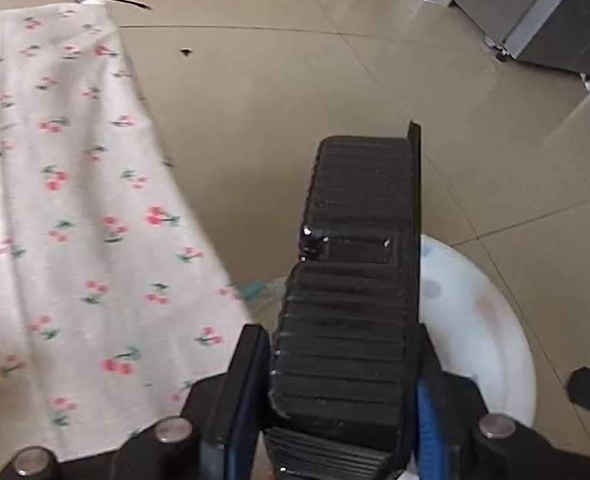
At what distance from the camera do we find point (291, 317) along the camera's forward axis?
4.19 inches

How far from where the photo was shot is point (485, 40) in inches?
56.24

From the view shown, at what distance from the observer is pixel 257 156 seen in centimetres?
75.4

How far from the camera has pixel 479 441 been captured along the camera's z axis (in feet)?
0.232

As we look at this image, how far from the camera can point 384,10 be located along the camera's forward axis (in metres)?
1.249

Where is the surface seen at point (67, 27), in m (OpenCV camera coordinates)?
(-0.178, -0.159, 0.310)

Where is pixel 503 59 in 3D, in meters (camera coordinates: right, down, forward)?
(0.682, -0.594, 1.388)

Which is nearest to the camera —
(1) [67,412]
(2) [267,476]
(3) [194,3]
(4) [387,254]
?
(4) [387,254]

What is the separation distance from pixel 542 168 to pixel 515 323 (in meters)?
0.937

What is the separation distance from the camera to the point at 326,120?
34.00 inches

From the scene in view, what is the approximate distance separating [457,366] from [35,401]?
0.320 metres

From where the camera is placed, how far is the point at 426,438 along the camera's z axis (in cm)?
8.2

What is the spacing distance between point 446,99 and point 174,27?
0.658 m

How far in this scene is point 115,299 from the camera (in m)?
0.224

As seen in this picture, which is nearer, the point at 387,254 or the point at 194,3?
the point at 387,254

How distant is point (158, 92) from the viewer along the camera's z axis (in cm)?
75.2

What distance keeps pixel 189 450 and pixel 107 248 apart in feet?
0.607

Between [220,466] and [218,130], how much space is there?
72.3 cm

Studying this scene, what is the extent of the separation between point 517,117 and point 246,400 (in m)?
1.334

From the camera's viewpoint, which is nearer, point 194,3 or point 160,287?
point 160,287

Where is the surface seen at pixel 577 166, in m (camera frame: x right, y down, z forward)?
(0.821, -0.209, 1.204)

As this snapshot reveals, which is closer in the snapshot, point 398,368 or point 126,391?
point 398,368

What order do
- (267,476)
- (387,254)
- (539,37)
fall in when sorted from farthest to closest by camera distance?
(539,37) → (267,476) → (387,254)
